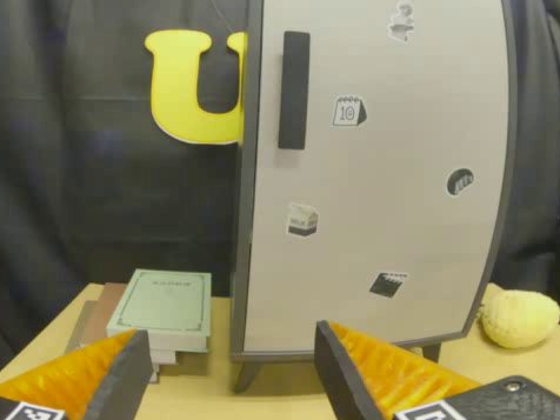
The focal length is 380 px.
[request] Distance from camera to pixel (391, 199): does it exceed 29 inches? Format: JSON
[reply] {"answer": false}
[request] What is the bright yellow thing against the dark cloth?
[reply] It is a decoration shaped like the letter U.
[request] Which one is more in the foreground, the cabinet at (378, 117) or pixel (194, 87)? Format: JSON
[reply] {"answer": "cabinet at (378, 117)"}
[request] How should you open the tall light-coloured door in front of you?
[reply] Grip the dark handle and pull gently.
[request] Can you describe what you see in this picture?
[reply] A small fridge-like cabinet with stickers on its door stands on a yellowish table, with a stack of books to its left, a pale yellow lumpy object to its right, a yellow letter U against the dark cloth behind, and your orange gripper fingers in the foreground.
